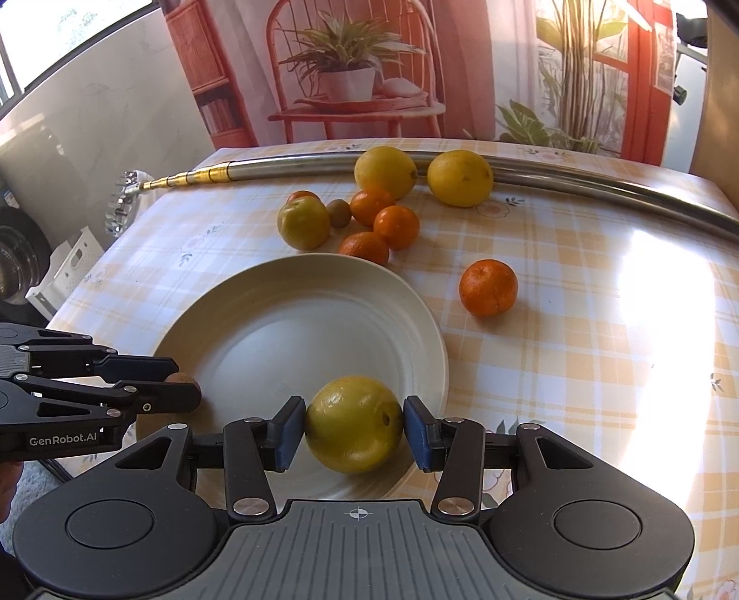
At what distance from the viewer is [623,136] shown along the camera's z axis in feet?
1.66

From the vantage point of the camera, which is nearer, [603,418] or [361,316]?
[603,418]

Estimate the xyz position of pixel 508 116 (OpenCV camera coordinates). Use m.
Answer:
(0.295, -0.391, 0.623)

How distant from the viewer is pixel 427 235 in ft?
0.96

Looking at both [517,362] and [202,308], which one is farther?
[202,308]

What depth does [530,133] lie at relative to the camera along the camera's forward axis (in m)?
0.62

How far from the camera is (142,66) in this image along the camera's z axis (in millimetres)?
844

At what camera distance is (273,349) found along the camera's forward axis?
0.23 m

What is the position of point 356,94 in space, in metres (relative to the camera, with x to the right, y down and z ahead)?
(-0.026, -0.481, 0.712)

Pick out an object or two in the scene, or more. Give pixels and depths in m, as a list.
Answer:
- cream plate (287, 323): 0.242 m
- yellow-green fruit (353, 424): 0.122 m
- long metal pole (579, 177): 0.291 m

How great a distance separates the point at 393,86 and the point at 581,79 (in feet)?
1.32

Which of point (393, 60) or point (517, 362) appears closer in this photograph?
point (517, 362)

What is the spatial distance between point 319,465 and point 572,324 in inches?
7.21

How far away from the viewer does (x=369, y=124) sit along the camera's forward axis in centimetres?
76.2

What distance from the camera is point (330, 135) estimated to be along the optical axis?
2.724 ft

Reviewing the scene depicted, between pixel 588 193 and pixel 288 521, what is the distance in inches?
14.57

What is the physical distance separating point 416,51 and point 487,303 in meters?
0.65

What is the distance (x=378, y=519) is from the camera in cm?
5.3
